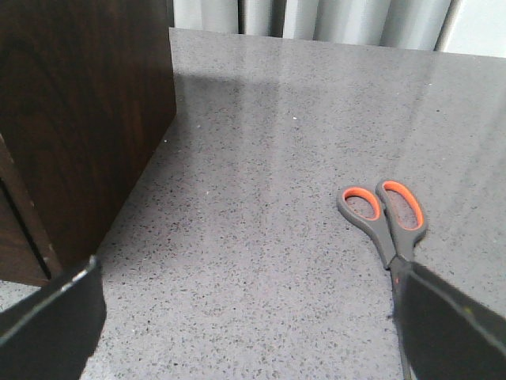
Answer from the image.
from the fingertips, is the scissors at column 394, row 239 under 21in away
yep
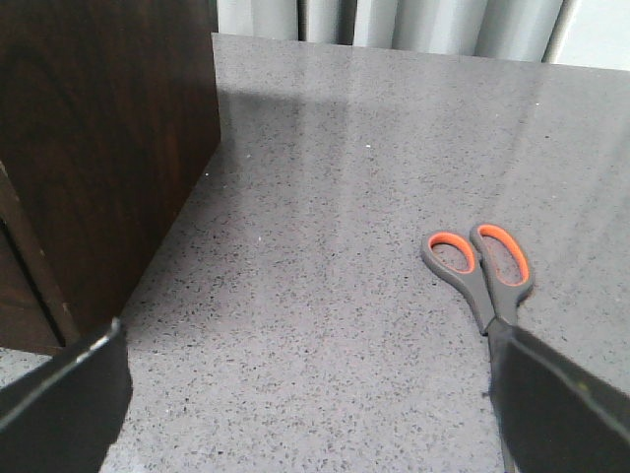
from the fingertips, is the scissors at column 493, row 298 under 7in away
nope
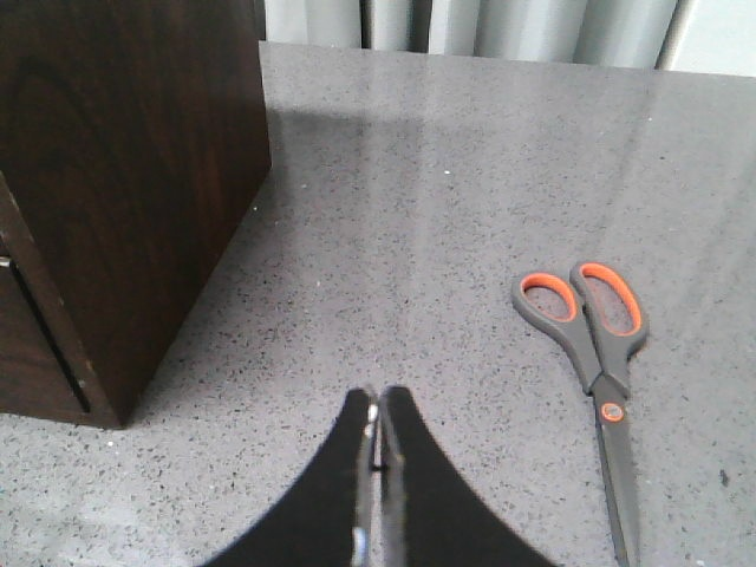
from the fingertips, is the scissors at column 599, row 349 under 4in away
nope
